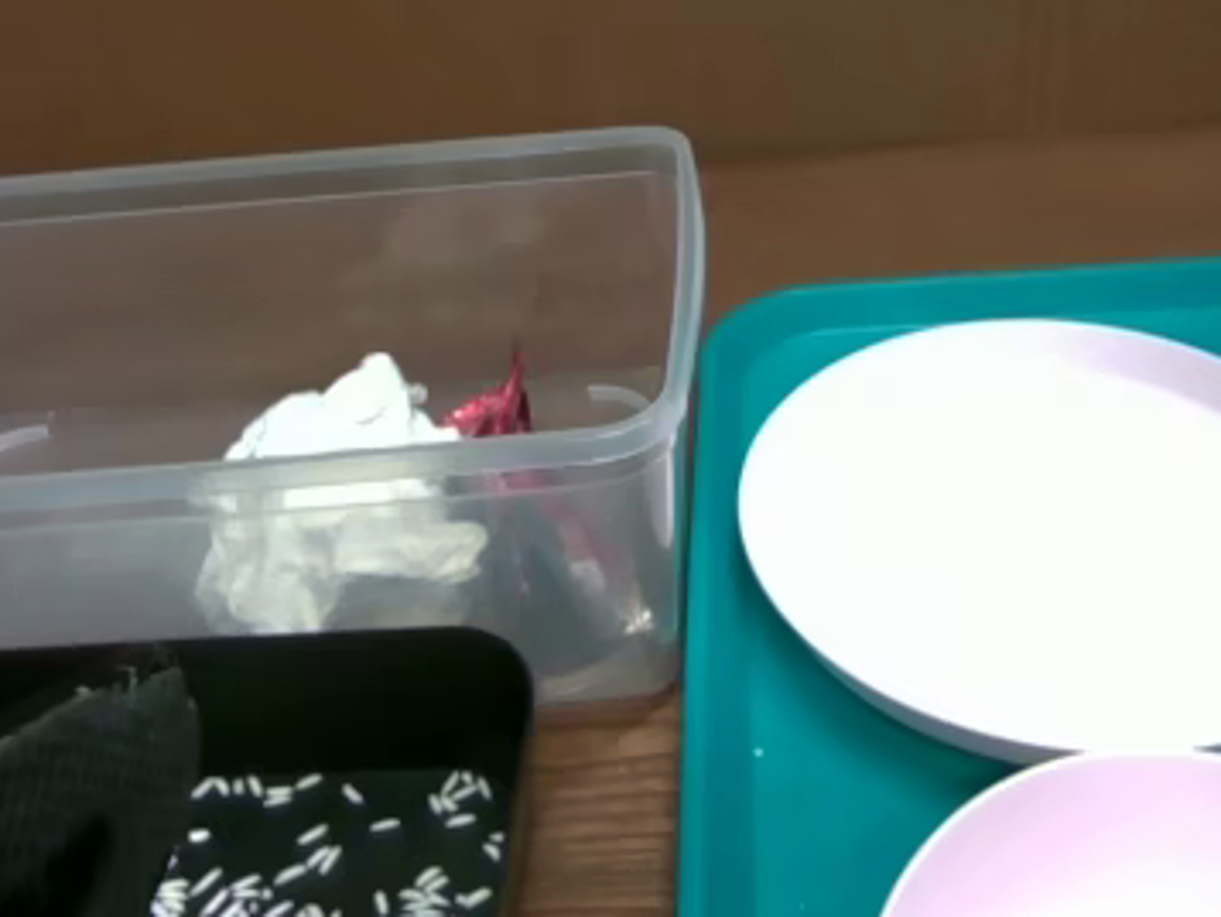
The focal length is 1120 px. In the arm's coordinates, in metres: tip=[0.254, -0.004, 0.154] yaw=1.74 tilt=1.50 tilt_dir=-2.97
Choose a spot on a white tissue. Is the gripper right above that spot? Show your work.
White tissue: at (306, 538)
Going straight down, the gripper lands: below the picture
Offset right in the picture ~ -0.102 m
Offset up in the picture ~ 0.128 m
Picture right, in the arm's axes = (cos(yaw), sin(yaw)) = (cos(1.74), sin(1.74)) = (-0.168, 0.986)
Picture up, in the arm's axes = (-sin(yaw), cos(yaw)) = (-0.986, -0.168)
Move = offset right * picture right + offset up * picture up = -0.102 * (-0.168, 0.986) + 0.128 * (-0.986, -0.168) = (-0.109, -0.122) m
Goal = tip + move = (0.254, -0.004) + (-0.109, -0.122) = (0.145, -0.126) m
Length of the move = sqrt((-0.109)**2 + (-0.122)**2) = 0.164 m
Lined up (within 0.02 m)? 0.164 >= 0.02, so no
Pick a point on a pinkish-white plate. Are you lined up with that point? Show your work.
Pinkish-white plate: at (1113, 840)
Going straight down, the gripper lands: below the picture
Offset right in the picture ~ 0.069 m
Offset up in the picture ~ 0.071 m
Picture right, in the arm's axes = (cos(yaw), sin(yaw)) = (cos(1.74), sin(1.74)) = (-0.168, 0.986)
Picture up, in the arm's axes = (-sin(yaw), cos(yaw)) = (-0.986, -0.168)
Move = offset right * picture right + offset up * picture up = 0.069 * (-0.168, 0.986) + 0.071 * (-0.986, -0.168) = (-0.082, 0.056) m
Goal = tip + move = (0.254, -0.004) + (-0.082, 0.056) = (0.172, 0.052) m
Length of the move = sqrt((-0.082)**2 + 0.056**2) = 0.099 m
Lined up (within 0.02 m)? 0.099 >= 0.02, so no
